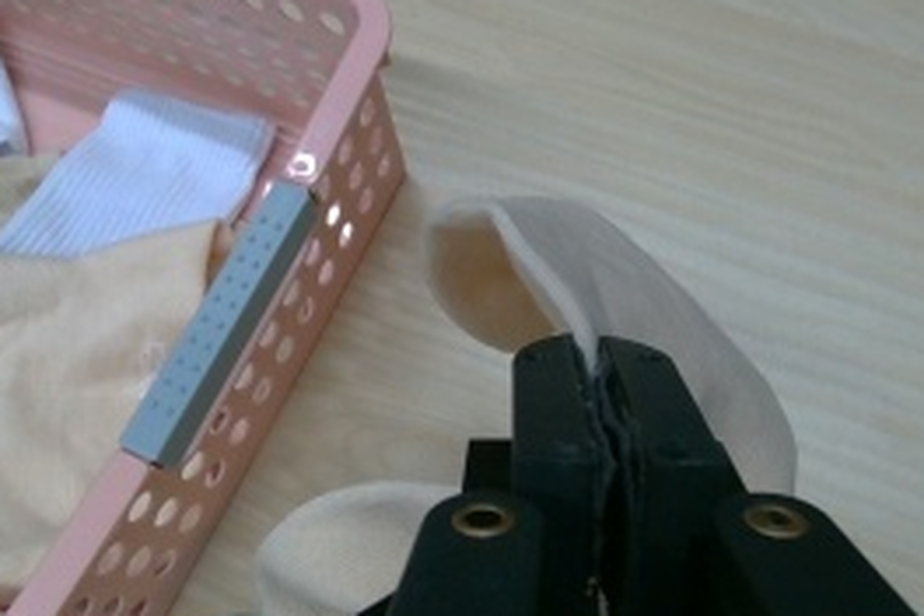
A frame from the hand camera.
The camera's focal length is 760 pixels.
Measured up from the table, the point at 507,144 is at 0.0 cm.
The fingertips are 14.5 cm off the table.
